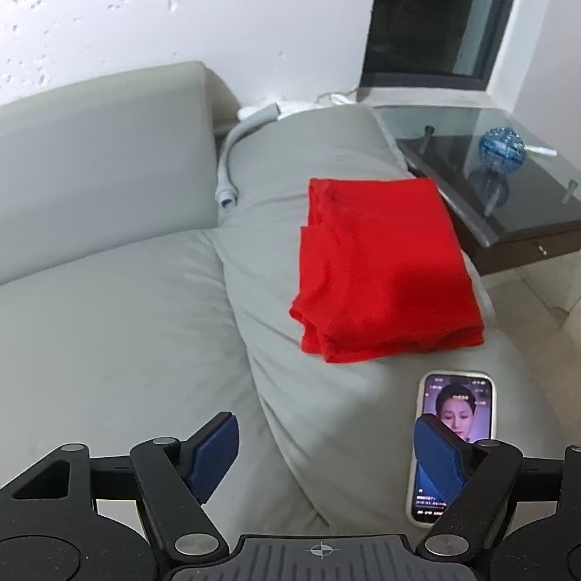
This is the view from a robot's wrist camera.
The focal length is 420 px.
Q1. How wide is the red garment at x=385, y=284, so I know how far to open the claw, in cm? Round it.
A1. 20

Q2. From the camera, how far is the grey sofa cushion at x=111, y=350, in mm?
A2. 491

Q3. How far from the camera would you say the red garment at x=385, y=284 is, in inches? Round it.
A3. 19

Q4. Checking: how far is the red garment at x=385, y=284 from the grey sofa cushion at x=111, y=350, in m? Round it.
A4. 0.35

